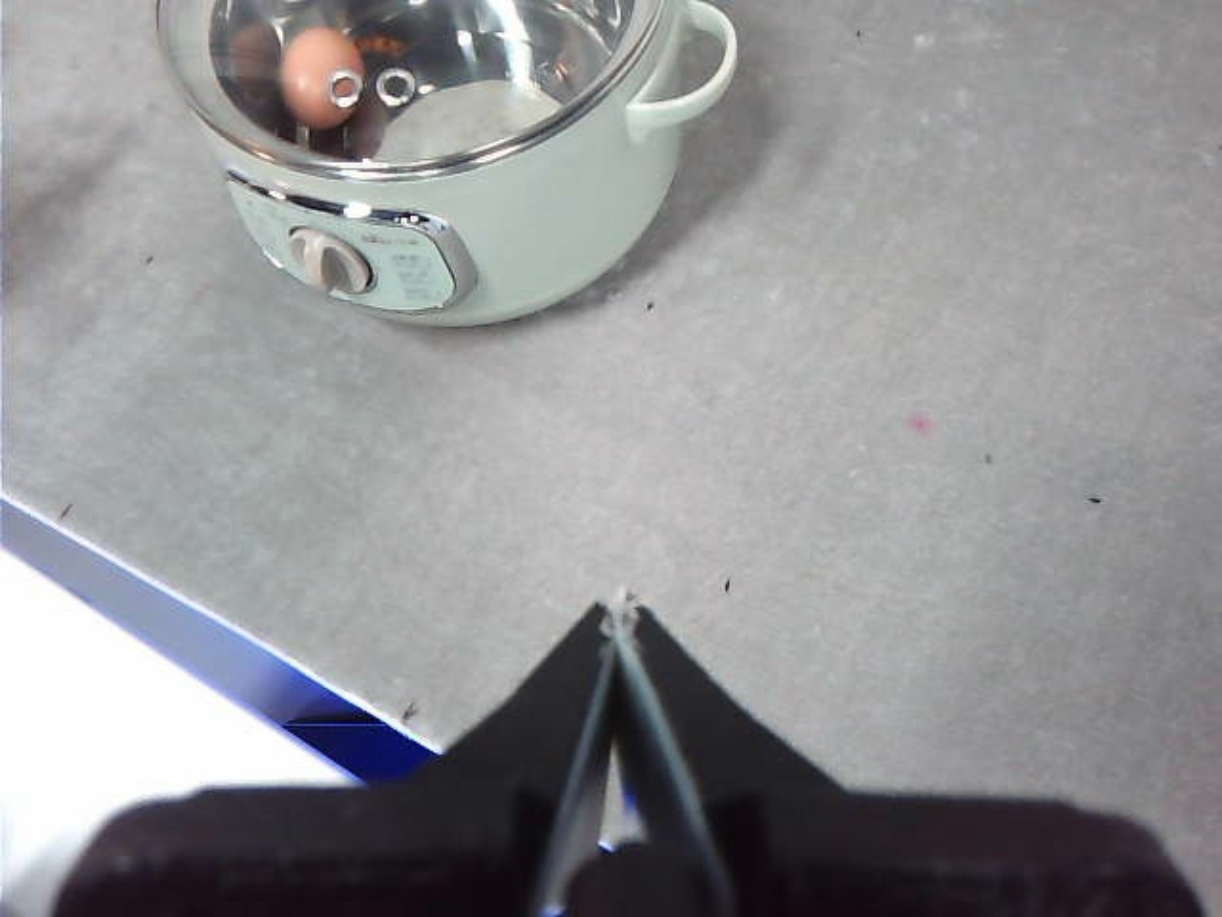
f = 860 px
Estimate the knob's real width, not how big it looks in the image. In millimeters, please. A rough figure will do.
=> 38
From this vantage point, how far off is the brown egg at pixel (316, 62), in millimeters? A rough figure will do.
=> 445
